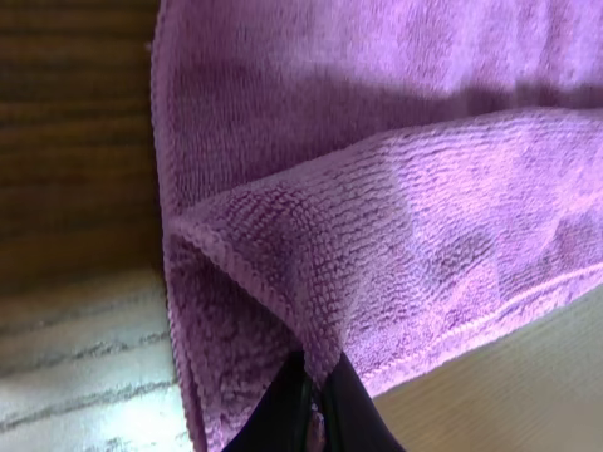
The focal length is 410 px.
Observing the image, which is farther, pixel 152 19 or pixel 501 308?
pixel 501 308

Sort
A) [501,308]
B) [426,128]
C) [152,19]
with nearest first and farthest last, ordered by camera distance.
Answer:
[152,19]
[426,128]
[501,308]

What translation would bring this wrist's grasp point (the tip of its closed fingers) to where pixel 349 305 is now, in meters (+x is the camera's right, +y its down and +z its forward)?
(0.009, -0.015, 0.003)

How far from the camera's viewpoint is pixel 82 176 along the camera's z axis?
0.096m

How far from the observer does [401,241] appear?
0.112 metres

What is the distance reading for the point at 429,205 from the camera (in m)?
0.119

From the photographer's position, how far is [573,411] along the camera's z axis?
23.3 centimetres

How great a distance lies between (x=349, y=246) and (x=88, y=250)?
6.3 cm

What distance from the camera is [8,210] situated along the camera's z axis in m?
0.091

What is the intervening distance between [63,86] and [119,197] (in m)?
0.027

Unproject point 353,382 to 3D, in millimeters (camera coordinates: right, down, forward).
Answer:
(10, 29, 75)

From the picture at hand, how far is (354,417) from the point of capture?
6.3 cm

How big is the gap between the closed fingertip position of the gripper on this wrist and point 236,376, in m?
0.018

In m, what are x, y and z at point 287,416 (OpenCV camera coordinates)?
(-0.002, 0.030, 0.064)

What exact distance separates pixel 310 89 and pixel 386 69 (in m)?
0.026

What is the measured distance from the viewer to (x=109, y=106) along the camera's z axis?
3.78 inches

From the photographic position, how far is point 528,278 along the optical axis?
0.494 ft

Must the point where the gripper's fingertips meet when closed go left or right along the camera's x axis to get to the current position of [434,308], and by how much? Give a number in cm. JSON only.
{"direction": "right", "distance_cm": 3.8}

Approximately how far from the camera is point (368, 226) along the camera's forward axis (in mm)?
103

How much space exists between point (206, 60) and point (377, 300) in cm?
7.5

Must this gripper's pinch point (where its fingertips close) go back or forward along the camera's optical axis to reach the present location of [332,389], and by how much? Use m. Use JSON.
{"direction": "back", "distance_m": 0.023}

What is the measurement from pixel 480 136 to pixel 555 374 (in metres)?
0.163

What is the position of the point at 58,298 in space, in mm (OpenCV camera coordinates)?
(-58, 17, 99)

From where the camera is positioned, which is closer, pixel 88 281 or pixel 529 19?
pixel 88 281

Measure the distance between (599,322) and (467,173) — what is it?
17.2 cm

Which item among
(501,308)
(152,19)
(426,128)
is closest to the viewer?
(152,19)
